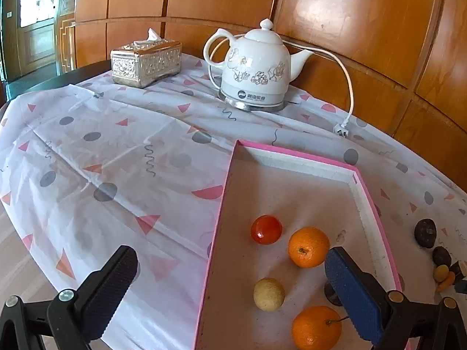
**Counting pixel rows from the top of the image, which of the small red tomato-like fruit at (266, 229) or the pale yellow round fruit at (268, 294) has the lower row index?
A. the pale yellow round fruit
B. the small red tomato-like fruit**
B.

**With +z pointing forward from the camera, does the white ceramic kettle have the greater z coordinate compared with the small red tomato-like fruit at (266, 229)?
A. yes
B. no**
A.

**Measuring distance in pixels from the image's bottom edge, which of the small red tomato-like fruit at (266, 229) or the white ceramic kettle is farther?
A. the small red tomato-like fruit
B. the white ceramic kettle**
B.

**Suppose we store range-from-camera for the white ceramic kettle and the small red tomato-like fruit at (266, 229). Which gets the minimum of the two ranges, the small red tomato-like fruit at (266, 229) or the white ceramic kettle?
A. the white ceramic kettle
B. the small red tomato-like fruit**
B.

